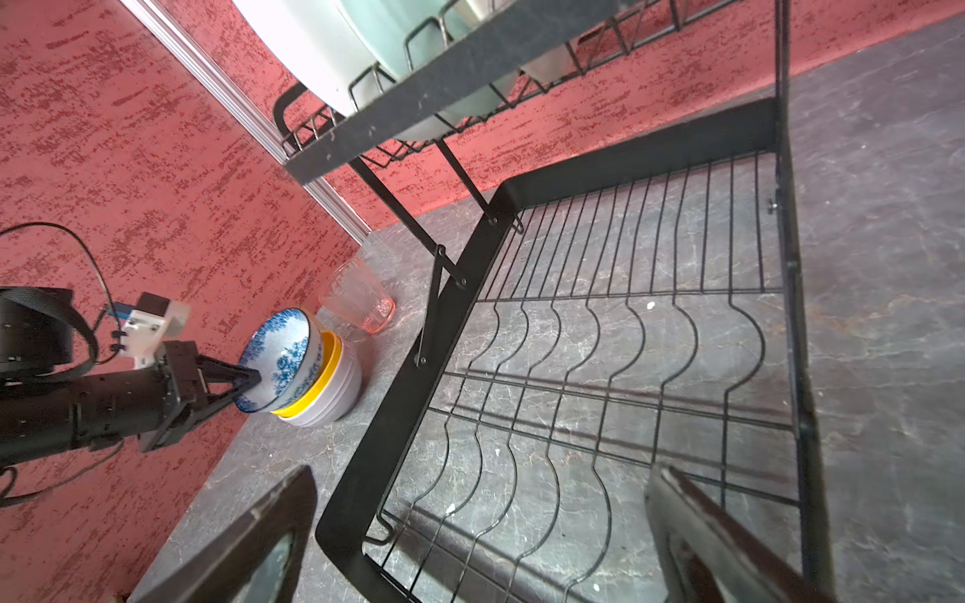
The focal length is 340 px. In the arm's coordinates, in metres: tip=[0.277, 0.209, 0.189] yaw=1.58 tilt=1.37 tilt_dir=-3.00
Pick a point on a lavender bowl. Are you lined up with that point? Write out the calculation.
Lavender bowl: at (345, 386)
Spot straight below the gripper: (646, 598)
Error right in the image: about -0.271 m
Error up in the image: about 0.211 m
Image right, in the arm's axes = (cos(yaw), sin(yaw)) = (cos(1.58), sin(1.58)) = (-0.009, 1.000)
Image up, in the arm's axes = (-sin(yaw), cos(yaw)) = (-1.000, -0.009)
Move = error right * image right + error up * image up = -0.271 * (-0.009, 1.000) + 0.211 * (-1.000, -0.009) = (-0.209, -0.273) m
Target = tip + move = (0.277, 0.209) + (-0.209, -0.273) = (0.068, -0.064) m
Distance to move = sqrt((-0.209)^2 + (-0.273)^2) = 0.344 m
Lined up (within 0.02 m)? 0.344 >= 0.02, so no
